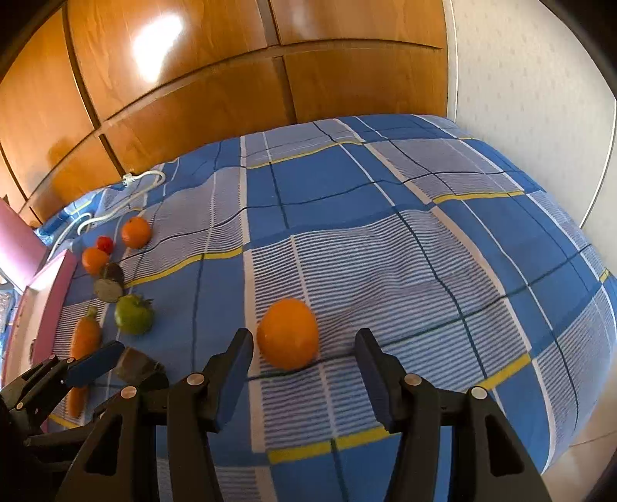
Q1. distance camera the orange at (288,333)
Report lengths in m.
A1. 0.110 meters from the camera.

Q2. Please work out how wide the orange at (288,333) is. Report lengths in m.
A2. Close to 0.031 meters.

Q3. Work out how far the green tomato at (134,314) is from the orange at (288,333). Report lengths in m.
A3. Approximately 0.120 meters.

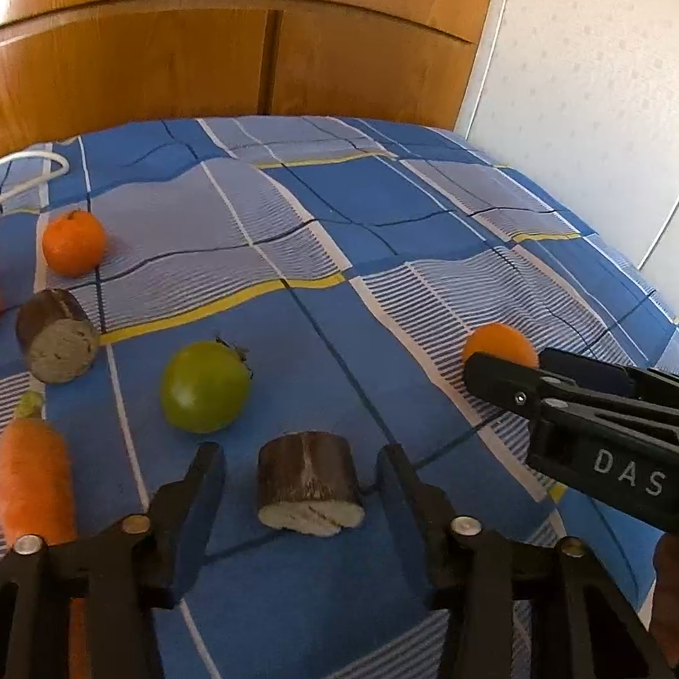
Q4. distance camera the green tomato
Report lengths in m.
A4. 0.120 meters from the camera.

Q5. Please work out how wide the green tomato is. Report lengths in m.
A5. Close to 0.030 meters.

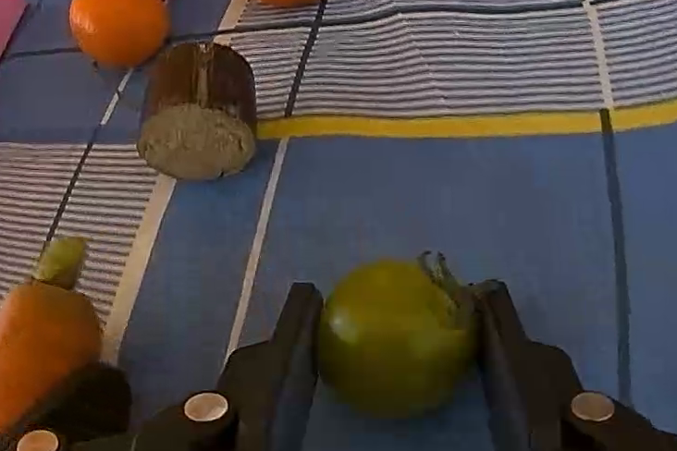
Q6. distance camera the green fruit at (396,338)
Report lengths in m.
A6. 0.095 meters from the camera.

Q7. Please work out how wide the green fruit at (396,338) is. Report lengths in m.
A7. Close to 0.030 meters.

